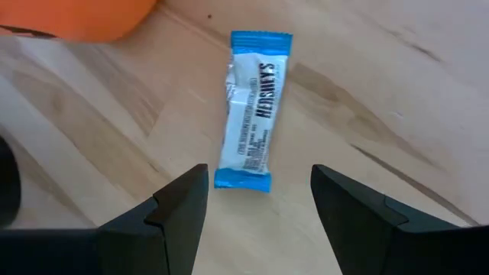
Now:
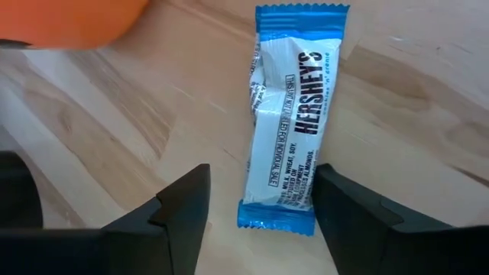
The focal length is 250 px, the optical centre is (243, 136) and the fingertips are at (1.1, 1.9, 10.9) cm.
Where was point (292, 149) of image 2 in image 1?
[254, 128]
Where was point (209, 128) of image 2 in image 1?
[191, 113]
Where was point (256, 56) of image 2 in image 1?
[230, 64]
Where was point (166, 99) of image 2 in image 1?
[156, 90]
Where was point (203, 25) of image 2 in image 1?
[191, 35]
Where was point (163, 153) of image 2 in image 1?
[150, 133]
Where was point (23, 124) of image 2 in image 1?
[9, 103]
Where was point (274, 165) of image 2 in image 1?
[241, 139]
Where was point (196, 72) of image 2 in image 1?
[183, 70]
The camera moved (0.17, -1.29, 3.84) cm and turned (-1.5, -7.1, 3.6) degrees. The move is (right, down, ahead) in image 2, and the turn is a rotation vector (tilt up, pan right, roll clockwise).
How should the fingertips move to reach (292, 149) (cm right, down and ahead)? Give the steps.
Match in image 1: (254, 128)
Lens distortion: small
Without the rotation = (254, 128) rotated by (1.5, 7.1, -3.6) degrees = (285, 120)
Disparity in y = 120 − 149 = -29 px
Pixels from centre = 120 − 136 = -16 px
Depth = (focal length × move down − pixels from centre × move ahead) / disparity = (250 × (-1.29) − (-16) × 3.84) / (-29) = (-322.5 − (-61.44)) / (-29) = -261.06 / (-29) = 9.0 cm
Right of the camera = (x − centre x) × depth / focal length = (292 − 243) × 9.0 / 250 = 1.8 cm
Down from the camera = (y − centre y) × depth / focal length = (149 − 136) × 9.0 / 250 = 0.5 cm
Offset = (right, down, depth) − fingertips = (1.8, 0.5, 9.0) − (1.1, 1.9, 10.9) = (0.7, -1.4, -1.9) cm
If I closed now, would that point be between the fingertips? no
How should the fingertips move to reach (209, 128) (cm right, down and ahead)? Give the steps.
Match in image 1: (191, 113)
Lens distortion: small
Without the rotation = (191, 113) rotated by (1.5, 7.1, -3.6) degrees = (221, 109)
Disparity in y = 109 − 128 = -19 px
Pixels from centre = 109 − 136 = -27 px
Depth = (focal length × move down − pixels from centre × move ahead) / disparity = (250 × (-1.29) − (-27) × 3.84) / (-19) = (-322.5 − (-103.68)) / (-19) = -218.82 / (-19) = 11.5 cm
Right of the camera = (x − centre x) × depth / focal length = (209 − 243) × 11.5 / 250 = -1.6 cm
Down from the camera = (y − centre y) × depth / focal length = (128 − 136) × 11.5 / 250 = -0.4 cm
Offset = (right, down, depth) − fingertips = (-1.6, -0.4, 11.5) − (1.1, 1.9, 10.9) = (-2.7, -2.3, 0.6) cm
If I closed now, would that point be between the fingertips? no
